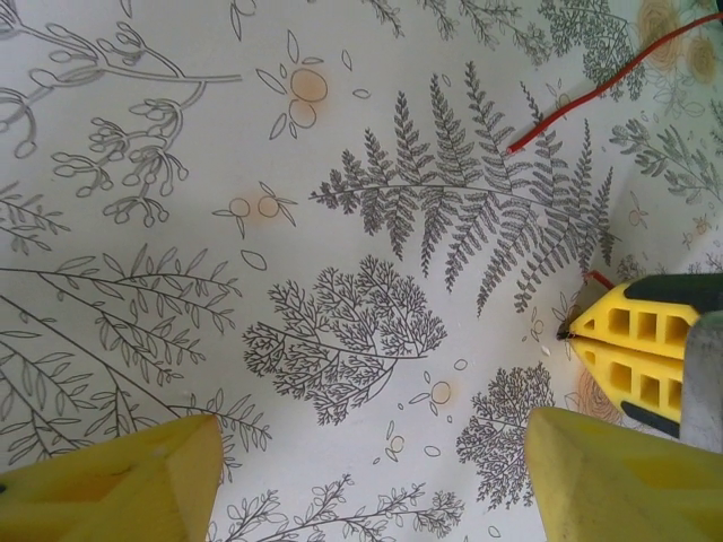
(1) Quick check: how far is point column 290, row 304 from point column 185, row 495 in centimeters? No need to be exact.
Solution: 7
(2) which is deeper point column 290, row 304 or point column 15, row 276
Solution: point column 290, row 304
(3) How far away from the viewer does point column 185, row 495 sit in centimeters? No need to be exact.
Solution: 8
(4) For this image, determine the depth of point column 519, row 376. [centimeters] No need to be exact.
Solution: 19
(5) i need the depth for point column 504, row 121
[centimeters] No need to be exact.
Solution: 19
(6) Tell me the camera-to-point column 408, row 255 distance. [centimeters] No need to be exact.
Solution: 16
